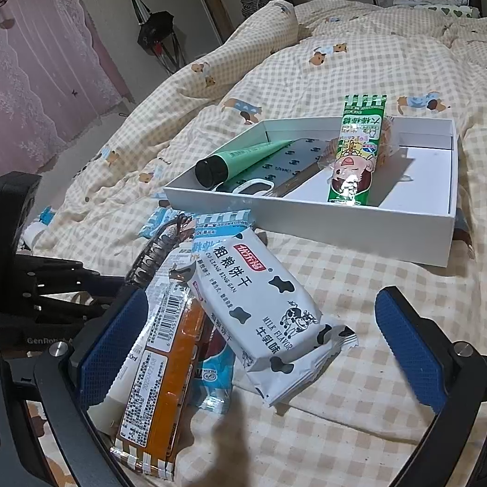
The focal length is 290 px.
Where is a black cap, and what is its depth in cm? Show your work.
Location: (210, 171)
Edge pixels: (197, 178), (226, 164)
Apparent size = sqrt((226 - 197)^2 + (178 - 164)^2) = 32 px
Physical size: about 3.6 cm
Distance from the camera = focal length * physical size / apparent size = 290 * 3.6 / 32 = 32.6 cm
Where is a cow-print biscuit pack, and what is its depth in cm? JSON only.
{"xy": [282, 341], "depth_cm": 12.5}
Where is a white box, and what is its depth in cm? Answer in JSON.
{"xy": [415, 189], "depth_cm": 23.1}
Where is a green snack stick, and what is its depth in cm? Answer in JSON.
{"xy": [357, 149], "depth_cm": 23.2}
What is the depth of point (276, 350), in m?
0.121
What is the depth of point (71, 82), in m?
1.284
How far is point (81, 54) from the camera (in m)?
1.288
